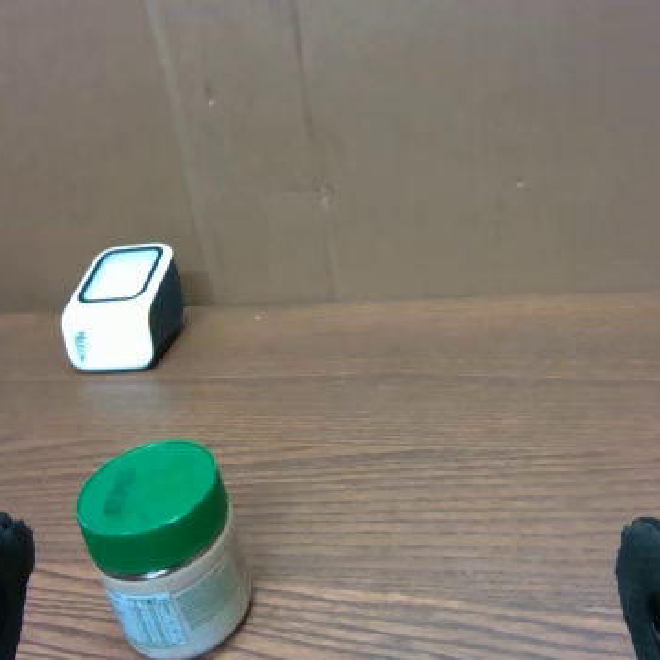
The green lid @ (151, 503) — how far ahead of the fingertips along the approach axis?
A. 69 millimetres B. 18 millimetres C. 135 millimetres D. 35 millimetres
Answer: C. 135 millimetres
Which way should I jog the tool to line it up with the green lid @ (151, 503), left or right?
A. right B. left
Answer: B. left
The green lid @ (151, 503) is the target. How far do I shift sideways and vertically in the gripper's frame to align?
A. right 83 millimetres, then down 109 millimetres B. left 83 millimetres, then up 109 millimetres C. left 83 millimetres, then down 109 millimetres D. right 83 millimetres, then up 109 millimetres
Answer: C. left 83 millimetres, then down 109 millimetres
